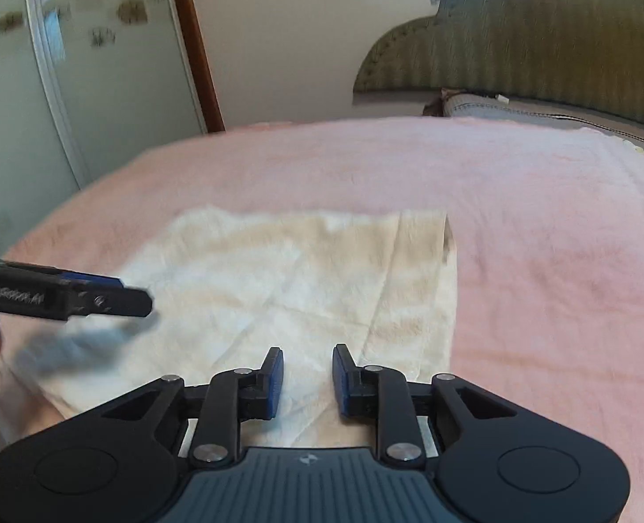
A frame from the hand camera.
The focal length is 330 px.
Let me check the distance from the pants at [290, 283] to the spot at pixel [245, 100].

162.6 cm.

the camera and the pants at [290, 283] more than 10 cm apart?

Yes.

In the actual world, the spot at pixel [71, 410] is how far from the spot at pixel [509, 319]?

29.3 cm.

